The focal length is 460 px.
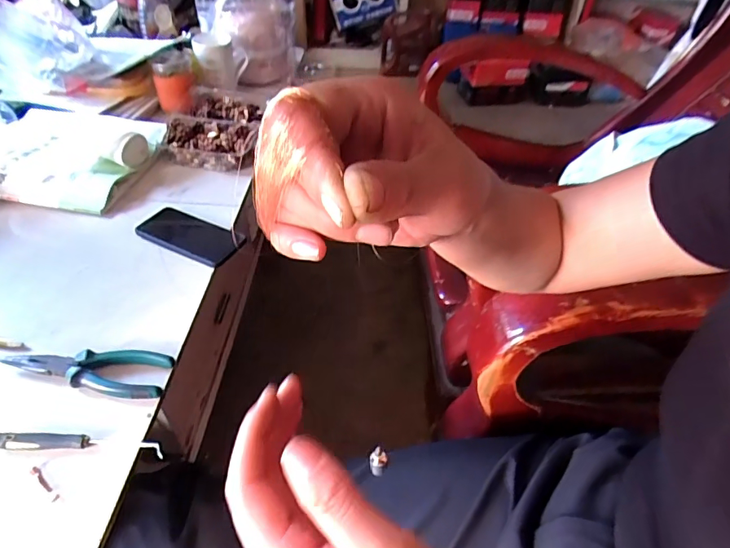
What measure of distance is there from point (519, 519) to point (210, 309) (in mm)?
625

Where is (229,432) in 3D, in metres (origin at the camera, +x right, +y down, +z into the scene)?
(-0.276, 0.324, 0.933)

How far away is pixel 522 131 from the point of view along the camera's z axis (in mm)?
2133

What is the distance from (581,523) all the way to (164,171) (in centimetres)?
77.3

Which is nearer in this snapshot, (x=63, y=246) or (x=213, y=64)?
(x=63, y=246)

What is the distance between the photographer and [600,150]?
109.4cm

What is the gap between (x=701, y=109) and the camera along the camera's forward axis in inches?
42.24

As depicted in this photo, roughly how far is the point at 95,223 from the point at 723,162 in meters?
0.749

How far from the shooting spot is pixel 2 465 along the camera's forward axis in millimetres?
434

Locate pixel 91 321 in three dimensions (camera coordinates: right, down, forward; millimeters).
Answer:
(-338, 59, 568)

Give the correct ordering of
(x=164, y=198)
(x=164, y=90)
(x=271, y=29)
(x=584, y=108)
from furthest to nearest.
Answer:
(x=584, y=108) → (x=271, y=29) → (x=164, y=90) → (x=164, y=198)

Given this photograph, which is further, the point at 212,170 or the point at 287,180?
the point at 212,170

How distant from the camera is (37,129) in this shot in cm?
79.1

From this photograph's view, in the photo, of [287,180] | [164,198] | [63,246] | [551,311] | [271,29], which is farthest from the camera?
[271,29]

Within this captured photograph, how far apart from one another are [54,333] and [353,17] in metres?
2.080

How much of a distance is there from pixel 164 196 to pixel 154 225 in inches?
3.06

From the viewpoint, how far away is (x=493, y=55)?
1141 mm

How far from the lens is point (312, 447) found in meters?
0.198

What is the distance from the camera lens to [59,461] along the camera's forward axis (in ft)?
1.453

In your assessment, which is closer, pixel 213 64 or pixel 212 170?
pixel 212 170

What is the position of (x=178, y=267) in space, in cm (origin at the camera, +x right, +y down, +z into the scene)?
(-26.6, -1.0, 65.3)

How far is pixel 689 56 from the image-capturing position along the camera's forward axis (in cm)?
109.7

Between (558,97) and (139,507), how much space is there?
93.40 inches
